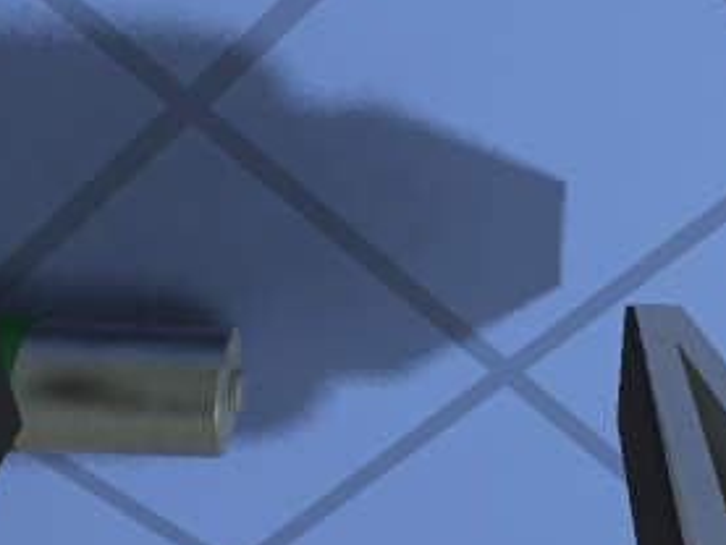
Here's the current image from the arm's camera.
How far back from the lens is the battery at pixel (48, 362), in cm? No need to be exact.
11 centimeters
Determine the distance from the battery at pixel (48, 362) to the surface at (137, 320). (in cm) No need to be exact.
1 centimeter
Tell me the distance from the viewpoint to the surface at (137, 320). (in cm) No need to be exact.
12 centimeters
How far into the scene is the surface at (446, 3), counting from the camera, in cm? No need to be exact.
10 centimeters
